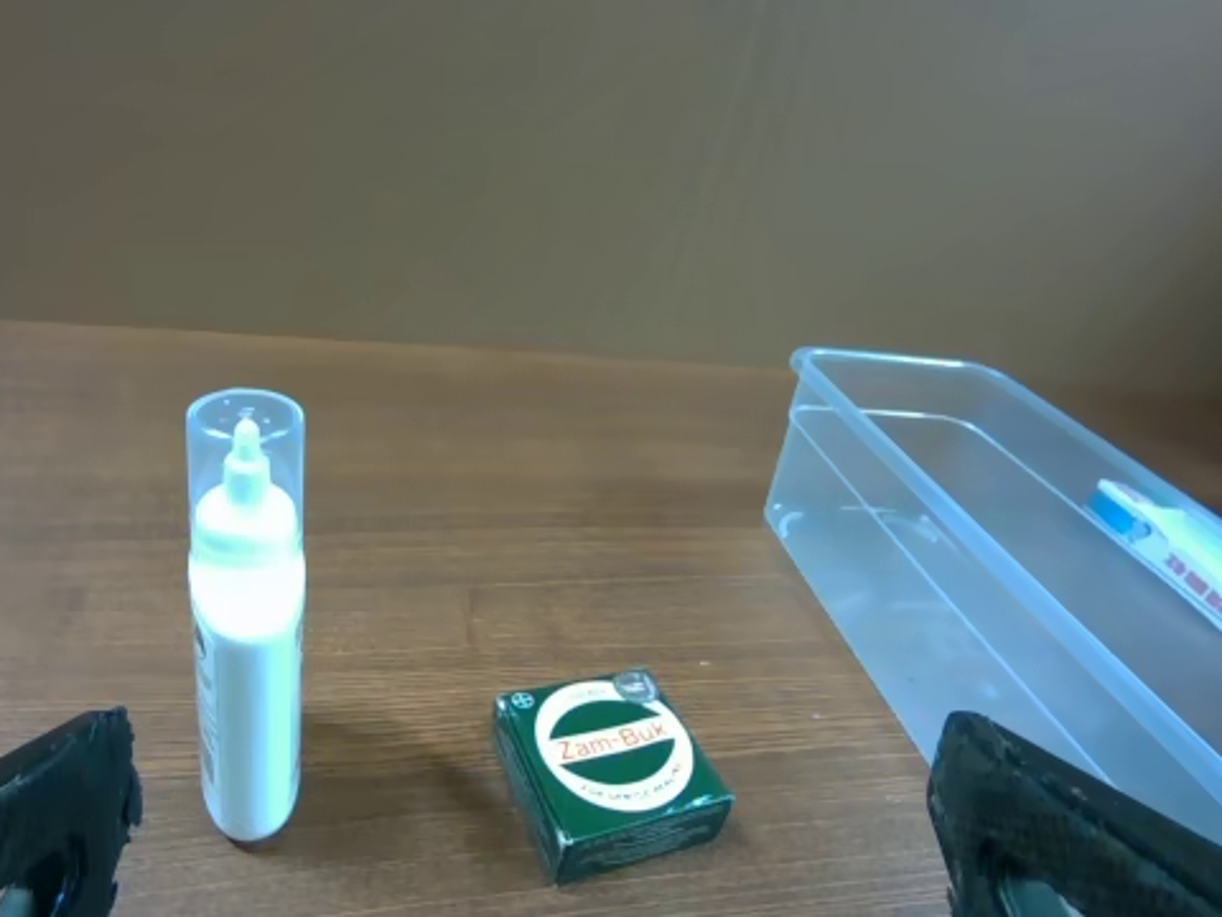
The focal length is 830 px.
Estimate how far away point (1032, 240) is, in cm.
67.0
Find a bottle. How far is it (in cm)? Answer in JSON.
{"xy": [245, 625], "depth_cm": 21.2}
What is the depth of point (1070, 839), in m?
0.07
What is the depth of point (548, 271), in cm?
60.9
